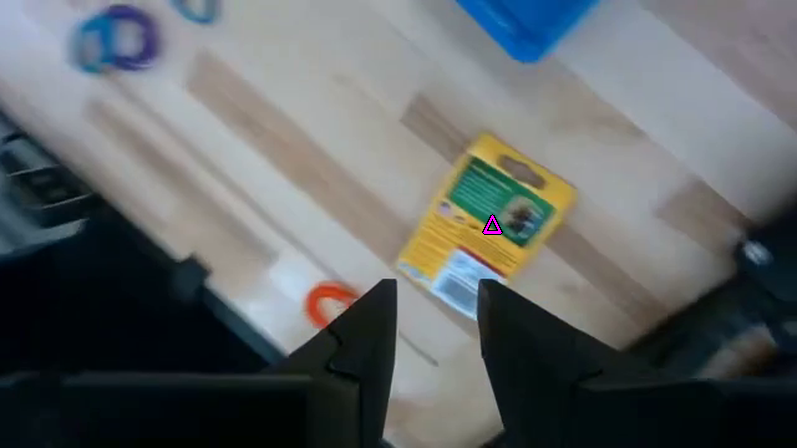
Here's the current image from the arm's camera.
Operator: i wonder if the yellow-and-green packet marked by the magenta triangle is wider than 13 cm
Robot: no
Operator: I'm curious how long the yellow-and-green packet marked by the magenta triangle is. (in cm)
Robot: 11.4
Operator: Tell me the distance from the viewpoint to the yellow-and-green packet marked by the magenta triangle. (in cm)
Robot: 26.3
